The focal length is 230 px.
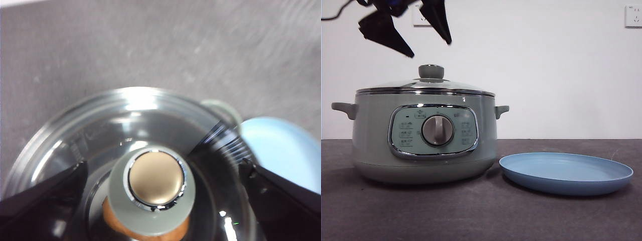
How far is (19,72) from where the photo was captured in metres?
0.424

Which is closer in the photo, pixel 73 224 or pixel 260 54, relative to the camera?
pixel 73 224

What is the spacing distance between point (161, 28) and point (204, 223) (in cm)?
44.1

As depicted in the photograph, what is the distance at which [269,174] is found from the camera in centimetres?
10.8

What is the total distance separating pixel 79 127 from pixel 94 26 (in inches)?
13.91

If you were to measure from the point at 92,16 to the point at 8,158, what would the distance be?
357mm

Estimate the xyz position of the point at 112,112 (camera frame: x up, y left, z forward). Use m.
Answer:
(0.010, 0.059, 0.262)

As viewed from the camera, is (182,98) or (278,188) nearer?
(278,188)

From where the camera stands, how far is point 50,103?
0.400 m

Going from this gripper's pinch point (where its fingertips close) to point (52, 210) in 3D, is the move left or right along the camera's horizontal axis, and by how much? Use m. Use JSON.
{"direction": "left", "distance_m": 0.048}

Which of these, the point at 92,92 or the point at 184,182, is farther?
the point at 92,92

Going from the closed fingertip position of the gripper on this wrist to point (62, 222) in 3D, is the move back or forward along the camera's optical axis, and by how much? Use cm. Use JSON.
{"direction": "back", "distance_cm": 1.9}

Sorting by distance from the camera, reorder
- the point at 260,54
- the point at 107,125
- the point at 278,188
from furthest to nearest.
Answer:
the point at 260,54
the point at 107,125
the point at 278,188

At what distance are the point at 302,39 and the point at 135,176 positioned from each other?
2.079ft

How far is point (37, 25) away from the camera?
1.614 ft

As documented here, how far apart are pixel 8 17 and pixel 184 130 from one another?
48.5cm

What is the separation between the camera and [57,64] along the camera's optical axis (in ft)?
1.460

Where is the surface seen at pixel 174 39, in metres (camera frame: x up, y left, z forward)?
(0.191, -0.023, 0.532)

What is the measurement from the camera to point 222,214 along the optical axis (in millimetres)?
257

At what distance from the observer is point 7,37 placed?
46.4cm

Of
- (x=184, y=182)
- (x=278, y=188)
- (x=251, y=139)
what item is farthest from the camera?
(x=251, y=139)

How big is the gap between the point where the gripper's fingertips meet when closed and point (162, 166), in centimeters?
4.7

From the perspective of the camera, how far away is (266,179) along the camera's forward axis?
0.105 m

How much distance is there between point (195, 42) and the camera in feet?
1.760

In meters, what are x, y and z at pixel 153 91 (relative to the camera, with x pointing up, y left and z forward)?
(0.035, 0.012, 0.269)

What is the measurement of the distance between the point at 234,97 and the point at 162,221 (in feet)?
1.164

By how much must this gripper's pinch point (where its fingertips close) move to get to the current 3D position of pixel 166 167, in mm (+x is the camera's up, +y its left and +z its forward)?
(-5, -1, 47)
